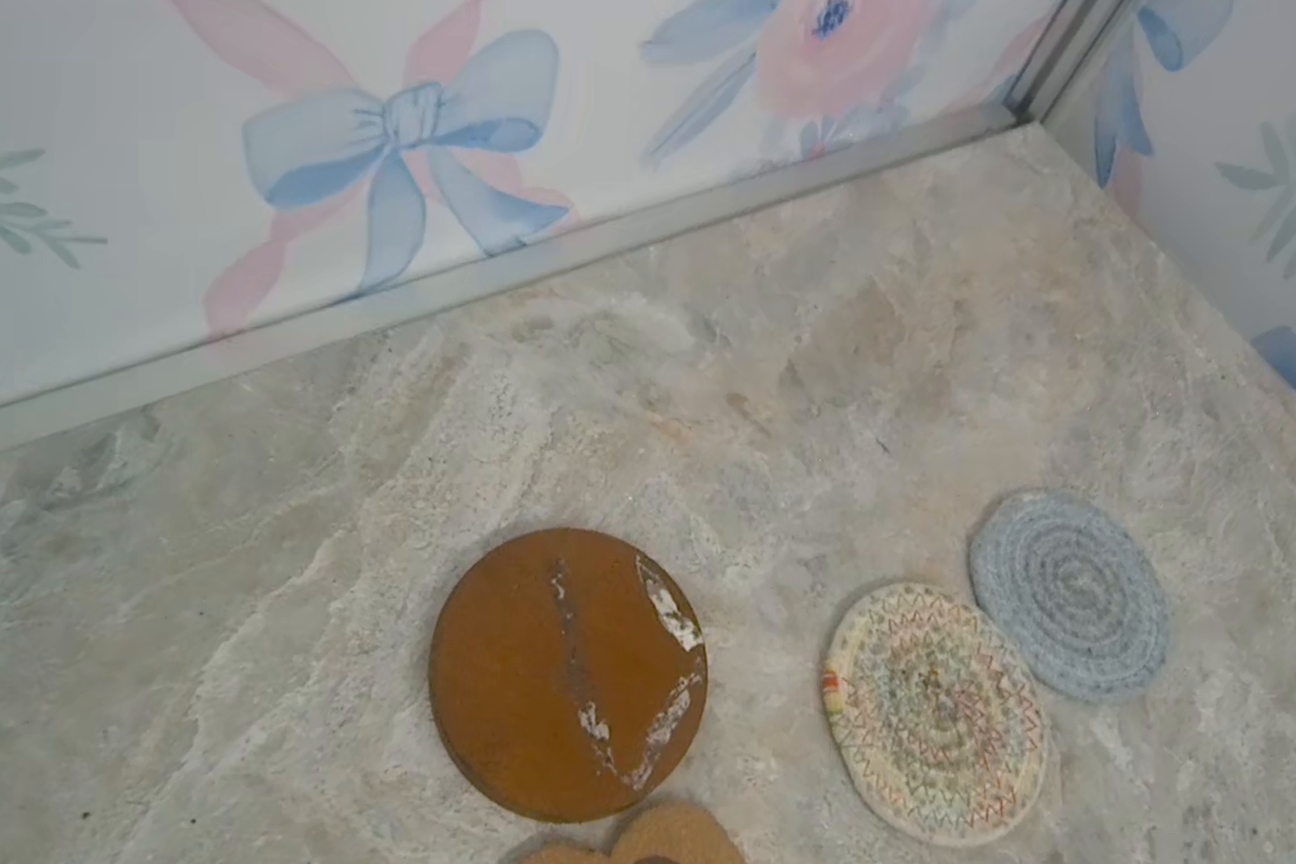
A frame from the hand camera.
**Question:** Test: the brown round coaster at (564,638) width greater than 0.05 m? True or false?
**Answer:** true

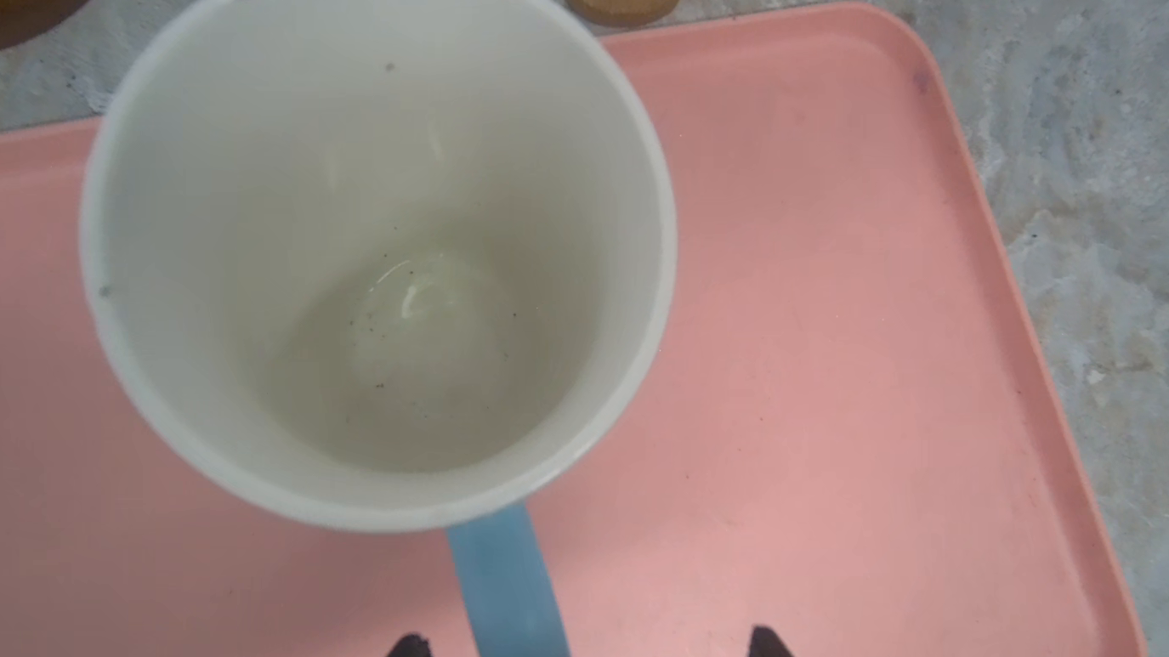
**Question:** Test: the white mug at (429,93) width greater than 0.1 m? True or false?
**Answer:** false

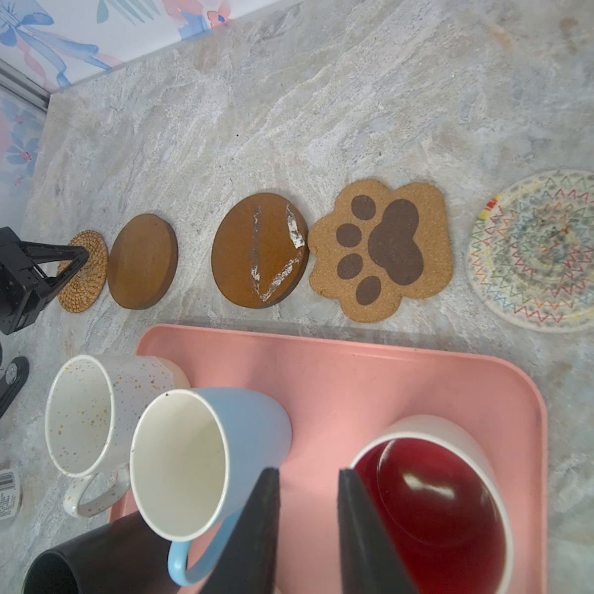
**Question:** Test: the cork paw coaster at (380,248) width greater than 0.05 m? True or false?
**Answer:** true

